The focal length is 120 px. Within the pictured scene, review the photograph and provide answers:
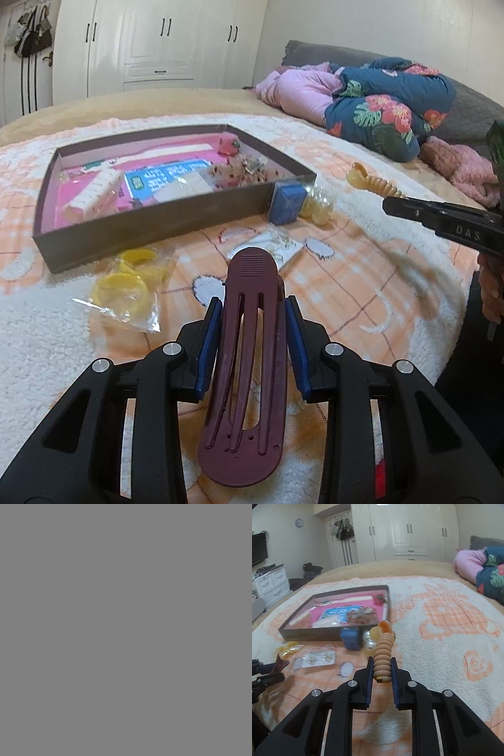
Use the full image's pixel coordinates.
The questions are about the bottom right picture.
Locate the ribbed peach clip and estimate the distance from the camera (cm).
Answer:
[384,651], 11.5 cm

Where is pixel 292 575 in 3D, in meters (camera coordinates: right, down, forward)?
(-1.627, -1.042, 1.654)

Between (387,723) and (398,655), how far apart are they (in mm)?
112

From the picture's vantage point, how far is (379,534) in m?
1.945

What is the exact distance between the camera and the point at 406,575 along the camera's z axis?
2.139 ft

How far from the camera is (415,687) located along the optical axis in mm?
72

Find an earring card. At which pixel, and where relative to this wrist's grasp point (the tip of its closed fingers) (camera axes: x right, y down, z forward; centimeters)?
(319, 659), offset (-11.1, 1.4, 6.2)

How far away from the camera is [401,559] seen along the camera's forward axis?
2245 mm

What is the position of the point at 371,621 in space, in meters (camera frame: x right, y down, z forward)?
(-0.013, -0.018, 0.246)

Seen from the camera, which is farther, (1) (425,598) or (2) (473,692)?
(1) (425,598)

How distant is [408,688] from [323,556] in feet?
11.419

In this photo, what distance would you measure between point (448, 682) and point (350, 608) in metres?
0.311

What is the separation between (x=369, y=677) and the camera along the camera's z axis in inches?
3.39

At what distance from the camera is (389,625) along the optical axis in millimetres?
152

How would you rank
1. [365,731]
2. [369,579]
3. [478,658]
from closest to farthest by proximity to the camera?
[365,731] → [478,658] → [369,579]

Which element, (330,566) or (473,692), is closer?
(473,692)

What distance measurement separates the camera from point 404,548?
2.086 metres

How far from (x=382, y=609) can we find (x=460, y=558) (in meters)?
0.753

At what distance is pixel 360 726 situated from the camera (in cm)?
10.6
